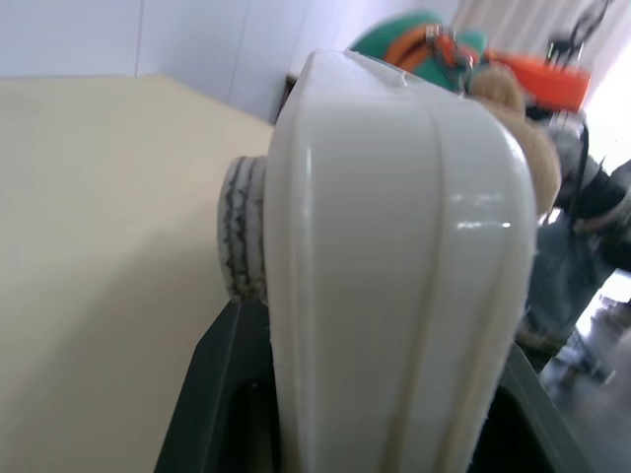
(1) What's the camera depth reading for the surface at (450,290) (cm)?
Solution: 6.1
(2) Guess how far the surface at (450,314) is from the lens. Measure in cm.
Solution: 6.3
(3) What's the distance from my viewpoint to the surface at (484,314) (cm)?
Solution: 6.3
(4) How far is it from the surface at (245,181) over to the surface at (359,304) (cm)?
Solution: 2.7
(5) From the camera, how far is the surface at (359,304) (cm)?
Solution: 6.2
(6) Guess how far the surface at (245,181) is from the lens. Measure in cm.
Solution: 6.3
